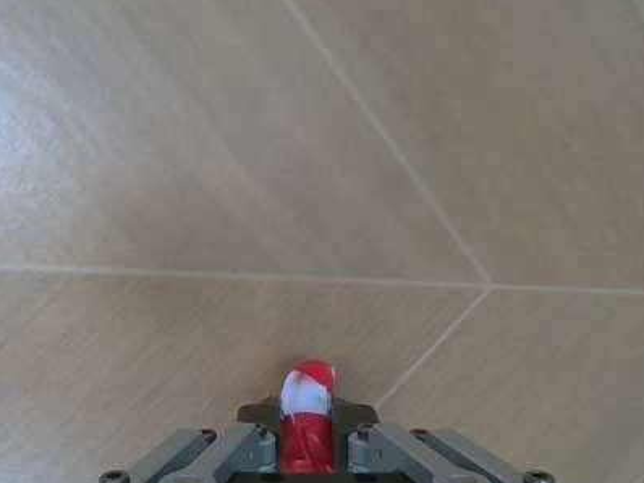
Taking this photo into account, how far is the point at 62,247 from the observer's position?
8.48 inches

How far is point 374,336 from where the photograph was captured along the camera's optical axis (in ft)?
0.867

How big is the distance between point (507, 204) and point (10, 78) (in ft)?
0.672

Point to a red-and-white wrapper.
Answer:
[308,415]

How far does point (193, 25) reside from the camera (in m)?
0.229

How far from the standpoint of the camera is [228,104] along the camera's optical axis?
23.6 cm

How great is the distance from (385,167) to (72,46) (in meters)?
0.127

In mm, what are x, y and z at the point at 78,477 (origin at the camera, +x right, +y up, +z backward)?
(-89, -86, -220)

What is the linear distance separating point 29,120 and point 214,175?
0.218ft

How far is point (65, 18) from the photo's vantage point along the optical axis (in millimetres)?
212

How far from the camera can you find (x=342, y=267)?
0.843 ft

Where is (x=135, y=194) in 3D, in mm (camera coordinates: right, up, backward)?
(-67, 17, -224)

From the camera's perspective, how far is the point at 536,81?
288 millimetres

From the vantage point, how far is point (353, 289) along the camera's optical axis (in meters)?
0.259

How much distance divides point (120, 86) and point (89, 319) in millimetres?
83

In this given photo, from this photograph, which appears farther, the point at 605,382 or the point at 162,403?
the point at 605,382

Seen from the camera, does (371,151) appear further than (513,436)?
No

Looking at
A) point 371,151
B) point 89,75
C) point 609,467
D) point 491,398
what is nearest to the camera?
point 89,75
